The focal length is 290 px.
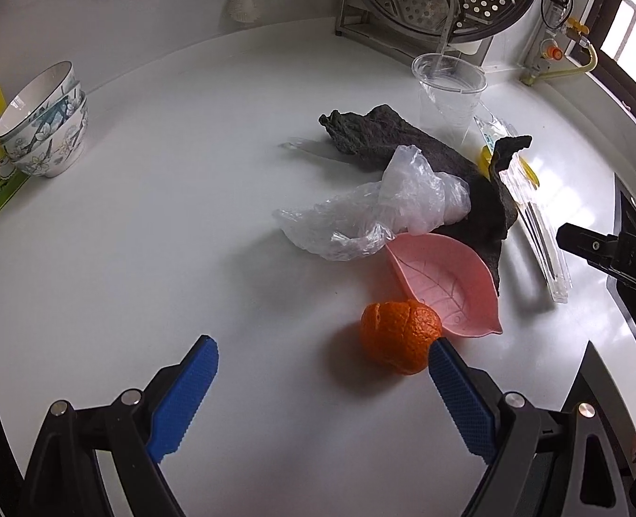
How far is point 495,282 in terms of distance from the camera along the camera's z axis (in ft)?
0.611

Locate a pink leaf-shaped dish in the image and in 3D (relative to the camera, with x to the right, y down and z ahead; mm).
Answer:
(446, 289), at (90, 22, 187)

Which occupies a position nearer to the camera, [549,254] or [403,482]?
[403,482]

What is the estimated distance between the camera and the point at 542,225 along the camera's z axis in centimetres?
20.8

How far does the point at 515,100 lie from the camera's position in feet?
1.278

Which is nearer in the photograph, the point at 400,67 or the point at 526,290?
the point at 526,290

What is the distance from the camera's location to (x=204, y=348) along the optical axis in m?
0.099

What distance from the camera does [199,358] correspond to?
9.4 cm

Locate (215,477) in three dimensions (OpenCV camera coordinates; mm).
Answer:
(-59, 125, 121)

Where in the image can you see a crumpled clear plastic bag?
[380,209]

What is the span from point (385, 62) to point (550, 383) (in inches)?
18.50

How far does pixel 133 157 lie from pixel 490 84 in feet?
1.867

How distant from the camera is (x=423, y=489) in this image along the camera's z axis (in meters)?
0.124

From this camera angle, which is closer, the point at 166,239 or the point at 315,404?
the point at 315,404

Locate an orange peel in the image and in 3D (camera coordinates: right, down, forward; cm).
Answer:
(399,343), at (4.0, 4.2, 13.5)

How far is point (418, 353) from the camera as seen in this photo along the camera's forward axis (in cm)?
13.3

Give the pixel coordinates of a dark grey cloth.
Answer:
(435,155)

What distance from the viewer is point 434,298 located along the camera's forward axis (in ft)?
0.604

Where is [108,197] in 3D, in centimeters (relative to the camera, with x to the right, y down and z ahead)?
(-19.0, -5.5, 20.5)

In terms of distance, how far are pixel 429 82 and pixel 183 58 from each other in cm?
32.8

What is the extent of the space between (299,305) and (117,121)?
319 millimetres
